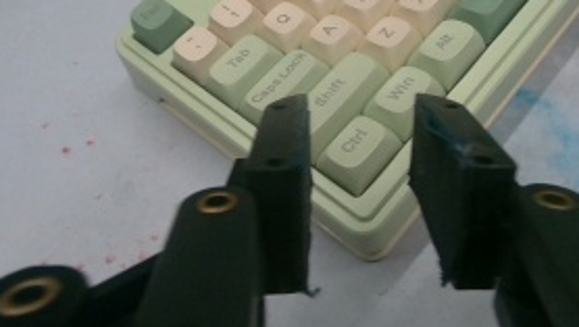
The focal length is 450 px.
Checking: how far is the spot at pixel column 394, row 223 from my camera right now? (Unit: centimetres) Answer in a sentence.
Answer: In this image, the depth of the spot at pixel column 394, row 223 is roughly 13.7 cm.
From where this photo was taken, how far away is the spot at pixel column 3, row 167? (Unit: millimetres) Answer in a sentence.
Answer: Measured from the camera, the spot at pixel column 3, row 167 is 223 mm away.
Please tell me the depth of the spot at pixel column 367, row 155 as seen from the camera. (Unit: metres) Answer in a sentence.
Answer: The spot at pixel column 367, row 155 is at a depth of 0.133 m.
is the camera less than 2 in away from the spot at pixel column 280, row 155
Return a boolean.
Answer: False
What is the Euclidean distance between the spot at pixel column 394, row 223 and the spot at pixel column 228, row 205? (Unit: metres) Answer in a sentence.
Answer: The actual distance between the spot at pixel column 394, row 223 and the spot at pixel column 228, row 205 is close to 0.073 m.
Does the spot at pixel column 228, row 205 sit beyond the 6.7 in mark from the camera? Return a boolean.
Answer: False
